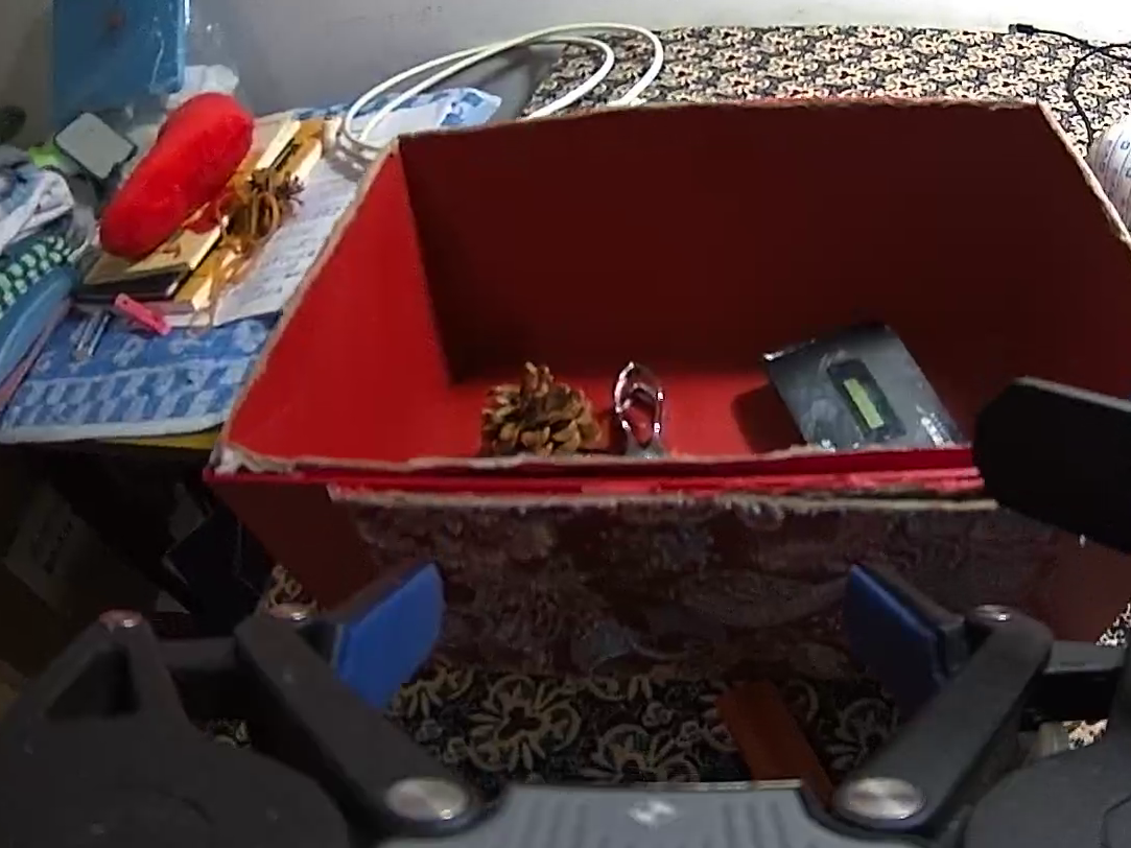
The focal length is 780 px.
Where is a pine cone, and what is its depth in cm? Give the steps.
Location: (539, 413)
Edges: (482, 409), (596, 409)
Apparent size = 596 − 482 = 114 px
Physical size ≈ 4.7 cm
Depth = focal length × physical size / apparent size = 780 × 4.7 / 114 = 32.2 cm
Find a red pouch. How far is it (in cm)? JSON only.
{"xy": [181, 170], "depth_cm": 49.0}
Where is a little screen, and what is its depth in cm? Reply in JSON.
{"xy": [859, 390], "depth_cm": 31.4}
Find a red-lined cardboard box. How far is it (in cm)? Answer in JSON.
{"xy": [719, 233], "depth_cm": 33.3}
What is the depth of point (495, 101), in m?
0.65
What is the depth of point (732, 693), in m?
0.25
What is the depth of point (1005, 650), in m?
0.09
